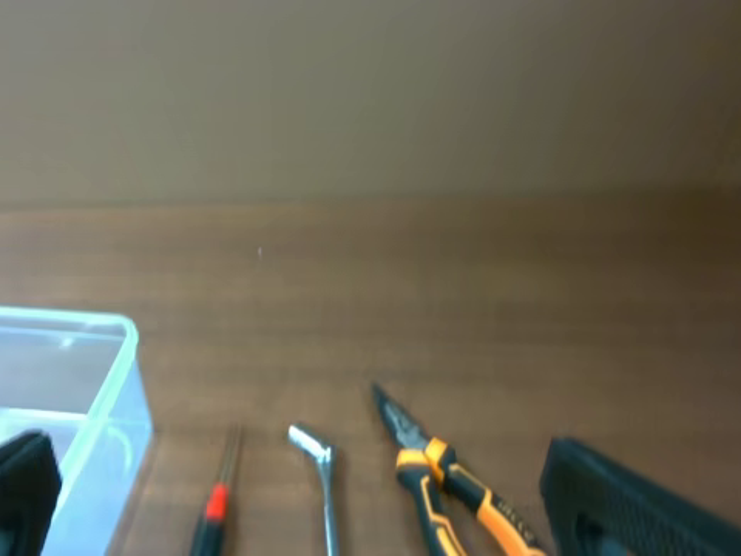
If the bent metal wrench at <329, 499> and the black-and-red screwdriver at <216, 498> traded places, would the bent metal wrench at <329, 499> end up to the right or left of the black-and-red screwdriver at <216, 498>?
left

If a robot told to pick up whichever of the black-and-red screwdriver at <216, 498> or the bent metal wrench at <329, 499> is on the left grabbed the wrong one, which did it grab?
the bent metal wrench

